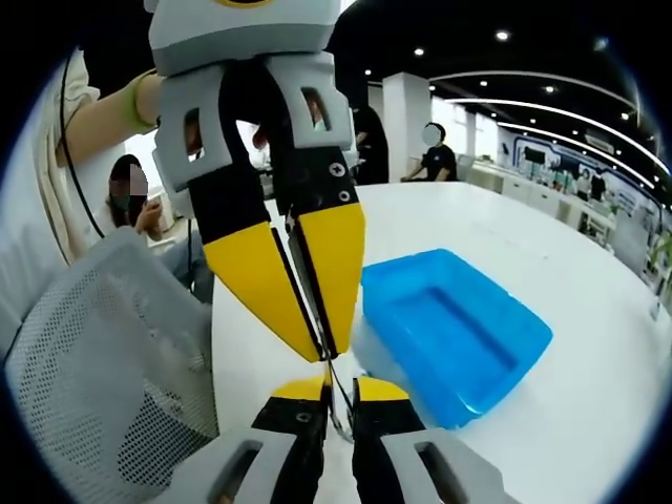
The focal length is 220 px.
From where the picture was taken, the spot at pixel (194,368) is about 17.4 cm away.
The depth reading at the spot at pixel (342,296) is 6.8 cm.
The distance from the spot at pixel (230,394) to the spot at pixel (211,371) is 4.9 cm.
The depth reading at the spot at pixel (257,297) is 6.1 cm.
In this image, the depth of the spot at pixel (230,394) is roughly 15.3 cm.
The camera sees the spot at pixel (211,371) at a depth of 18.4 cm.
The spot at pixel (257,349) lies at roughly 19.9 cm from the camera.
